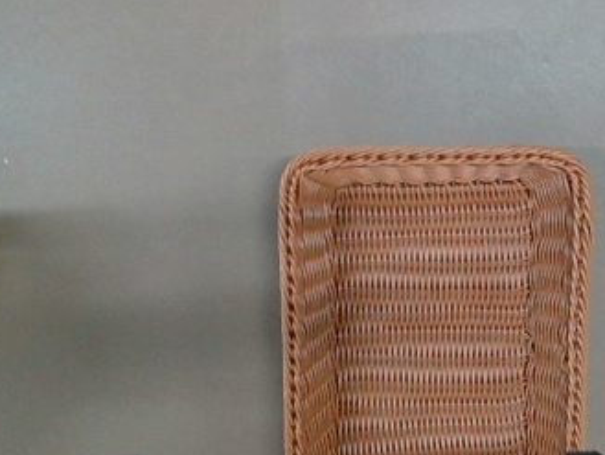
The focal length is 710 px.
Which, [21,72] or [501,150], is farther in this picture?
[21,72]

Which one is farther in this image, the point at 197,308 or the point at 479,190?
the point at 197,308

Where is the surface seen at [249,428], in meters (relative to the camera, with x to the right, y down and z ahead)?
(-0.045, 0.176, 0.642)

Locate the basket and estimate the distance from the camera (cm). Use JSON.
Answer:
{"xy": [438, 315], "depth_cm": 60.2}

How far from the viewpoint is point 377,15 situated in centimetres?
57.0

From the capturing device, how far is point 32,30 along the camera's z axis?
61.5 centimetres

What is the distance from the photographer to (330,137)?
0.591m

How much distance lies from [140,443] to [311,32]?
38.8 centimetres

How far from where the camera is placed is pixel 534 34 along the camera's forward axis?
1.815 ft

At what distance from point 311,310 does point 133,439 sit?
208 millimetres

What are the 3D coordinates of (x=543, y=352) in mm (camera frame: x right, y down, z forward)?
(201, 105, 576)

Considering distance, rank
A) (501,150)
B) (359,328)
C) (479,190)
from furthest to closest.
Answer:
(359,328) → (479,190) → (501,150)

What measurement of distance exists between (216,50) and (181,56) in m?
0.029

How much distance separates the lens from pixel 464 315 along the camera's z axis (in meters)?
0.598

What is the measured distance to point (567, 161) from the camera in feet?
1.691

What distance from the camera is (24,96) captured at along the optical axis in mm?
626

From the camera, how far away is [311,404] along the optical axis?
0.600 m

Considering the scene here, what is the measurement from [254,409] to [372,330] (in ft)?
0.411
